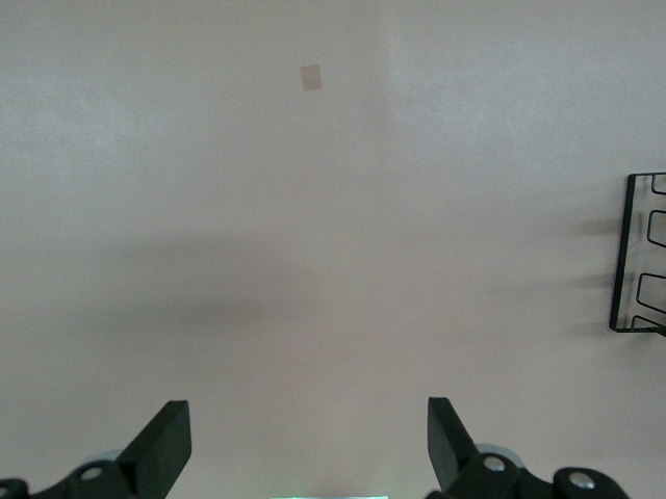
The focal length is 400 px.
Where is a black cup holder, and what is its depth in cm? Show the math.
Pixel: (637, 255)
Endpoints: (637, 174), (637, 332)
Apparent size = 332 - 174 = 158 px
Actual size: about 22.9 cm
Depth = focal length * actual size / apparent size = 400 * 22.9 / 158 = 58.0 cm
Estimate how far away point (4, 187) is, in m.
0.544
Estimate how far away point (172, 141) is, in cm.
53.2
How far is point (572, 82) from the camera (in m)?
0.516
